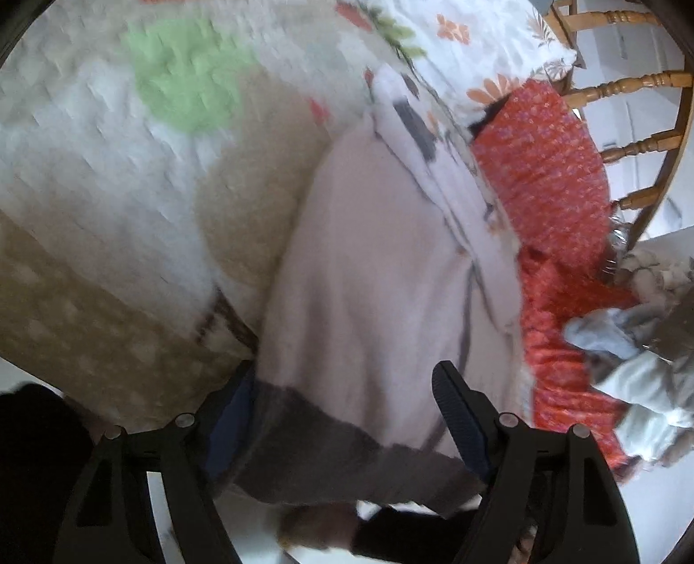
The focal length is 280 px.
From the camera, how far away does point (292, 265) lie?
129mm

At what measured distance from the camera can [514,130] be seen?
0.529 metres

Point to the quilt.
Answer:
(104, 178)

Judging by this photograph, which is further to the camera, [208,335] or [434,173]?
[434,173]

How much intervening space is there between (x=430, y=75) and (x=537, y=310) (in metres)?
0.708

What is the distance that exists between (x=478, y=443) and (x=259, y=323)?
0.317 feet

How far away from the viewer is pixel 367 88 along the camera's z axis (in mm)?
272

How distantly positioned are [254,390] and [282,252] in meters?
0.066

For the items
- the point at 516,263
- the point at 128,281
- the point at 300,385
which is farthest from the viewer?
the point at 516,263

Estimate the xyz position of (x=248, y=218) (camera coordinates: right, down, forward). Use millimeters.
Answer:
(-46, -29, 120)

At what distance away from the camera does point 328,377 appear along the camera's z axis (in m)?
0.131

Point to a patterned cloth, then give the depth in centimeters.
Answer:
(551, 169), 55.8 centimeters

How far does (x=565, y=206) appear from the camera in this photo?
0.619 m

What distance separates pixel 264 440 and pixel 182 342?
5.6 centimetres

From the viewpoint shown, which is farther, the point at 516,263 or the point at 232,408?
the point at 516,263

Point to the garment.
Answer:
(372,281)

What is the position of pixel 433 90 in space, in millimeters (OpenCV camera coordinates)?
(170, -380, 427)

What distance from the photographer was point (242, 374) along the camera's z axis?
0.312 ft

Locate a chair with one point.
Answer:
(641, 84)

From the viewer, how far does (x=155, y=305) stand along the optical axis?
0.082 m

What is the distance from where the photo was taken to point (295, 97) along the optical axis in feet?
0.558
